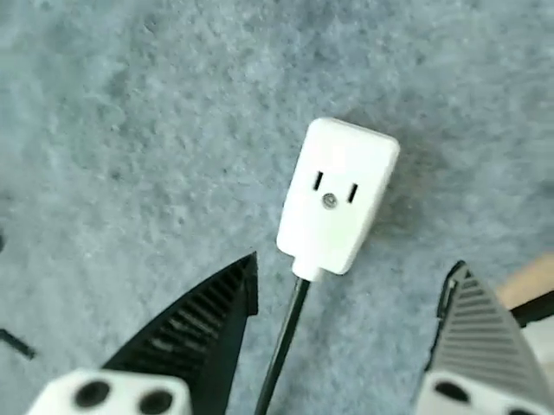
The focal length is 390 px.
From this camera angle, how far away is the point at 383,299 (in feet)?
0.488

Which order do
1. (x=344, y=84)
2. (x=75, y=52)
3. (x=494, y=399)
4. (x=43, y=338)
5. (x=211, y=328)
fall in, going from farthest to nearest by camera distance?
(x=43, y=338) → (x=75, y=52) → (x=344, y=84) → (x=211, y=328) → (x=494, y=399)

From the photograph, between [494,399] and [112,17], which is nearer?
[494,399]

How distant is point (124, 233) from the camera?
17.5 centimetres

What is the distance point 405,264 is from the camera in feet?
0.468

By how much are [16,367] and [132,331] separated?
0.304ft

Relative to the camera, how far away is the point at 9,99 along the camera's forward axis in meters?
0.171

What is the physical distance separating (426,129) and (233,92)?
68mm

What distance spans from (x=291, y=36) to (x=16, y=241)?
166mm

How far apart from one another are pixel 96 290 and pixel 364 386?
130mm

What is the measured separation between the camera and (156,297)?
180mm

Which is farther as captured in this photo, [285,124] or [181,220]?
[181,220]

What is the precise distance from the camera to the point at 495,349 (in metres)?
0.084

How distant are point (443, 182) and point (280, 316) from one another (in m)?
0.083

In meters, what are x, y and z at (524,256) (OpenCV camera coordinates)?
(0.082, 0.016, 0.130)

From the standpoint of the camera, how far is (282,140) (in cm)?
14.3

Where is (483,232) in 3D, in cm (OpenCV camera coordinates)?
(6.9, 0.8, 13.2)

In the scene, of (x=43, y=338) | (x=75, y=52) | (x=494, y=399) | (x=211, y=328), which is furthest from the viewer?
(x=43, y=338)

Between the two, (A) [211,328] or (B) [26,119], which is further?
(B) [26,119]

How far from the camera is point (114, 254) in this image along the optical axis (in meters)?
0.180

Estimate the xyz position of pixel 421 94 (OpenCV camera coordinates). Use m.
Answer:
(0.046, -0.036, 0.126)

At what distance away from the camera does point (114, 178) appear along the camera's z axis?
168 millimetres
